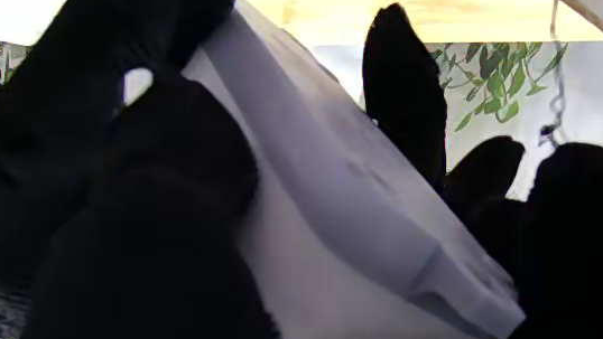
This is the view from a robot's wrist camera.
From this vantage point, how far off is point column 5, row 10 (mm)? about 2096 mm
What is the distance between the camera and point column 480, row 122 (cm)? about 79.3 cm
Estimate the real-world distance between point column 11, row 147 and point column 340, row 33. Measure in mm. about 458 mm
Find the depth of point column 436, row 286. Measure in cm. about 10.5 cm
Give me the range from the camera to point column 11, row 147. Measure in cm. about 14.2 cm
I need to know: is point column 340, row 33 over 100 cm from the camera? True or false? false
